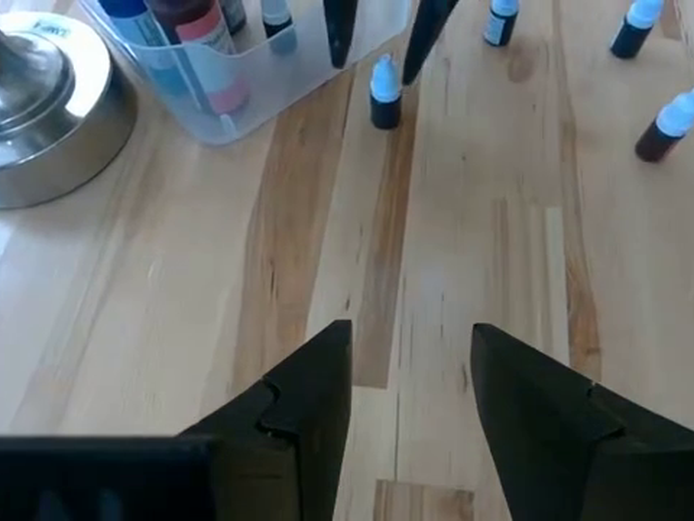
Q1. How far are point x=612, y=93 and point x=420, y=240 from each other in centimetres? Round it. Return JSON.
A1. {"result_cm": 17}

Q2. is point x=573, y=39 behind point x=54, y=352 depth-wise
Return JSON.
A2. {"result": true}

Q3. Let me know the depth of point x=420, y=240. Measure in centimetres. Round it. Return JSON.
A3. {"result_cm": 26}

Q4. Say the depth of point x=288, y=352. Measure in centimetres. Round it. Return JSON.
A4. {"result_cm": 24}

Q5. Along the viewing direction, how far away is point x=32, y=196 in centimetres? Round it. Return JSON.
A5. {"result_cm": 28}

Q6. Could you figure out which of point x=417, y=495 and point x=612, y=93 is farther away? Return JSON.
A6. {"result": "point x=612, y=93"}

